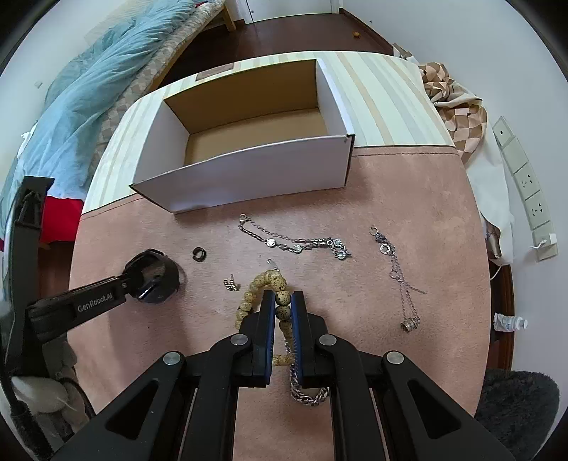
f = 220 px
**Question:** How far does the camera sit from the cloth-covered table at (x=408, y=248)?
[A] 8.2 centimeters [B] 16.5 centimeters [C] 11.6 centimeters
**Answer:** [B]

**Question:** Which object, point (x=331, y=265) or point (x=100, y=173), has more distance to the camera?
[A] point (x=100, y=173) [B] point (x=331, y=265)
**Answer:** [A]

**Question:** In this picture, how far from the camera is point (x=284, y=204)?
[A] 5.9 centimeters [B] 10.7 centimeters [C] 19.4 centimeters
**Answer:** [C]

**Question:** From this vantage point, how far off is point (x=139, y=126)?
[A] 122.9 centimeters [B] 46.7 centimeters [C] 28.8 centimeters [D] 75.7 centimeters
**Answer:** [C]

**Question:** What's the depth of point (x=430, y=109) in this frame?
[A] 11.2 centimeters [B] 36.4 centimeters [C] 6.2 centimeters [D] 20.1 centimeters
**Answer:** [D]

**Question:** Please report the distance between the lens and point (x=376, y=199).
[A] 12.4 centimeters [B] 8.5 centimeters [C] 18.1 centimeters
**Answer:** [C]

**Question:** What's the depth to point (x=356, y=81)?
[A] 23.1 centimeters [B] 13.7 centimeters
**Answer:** [A]

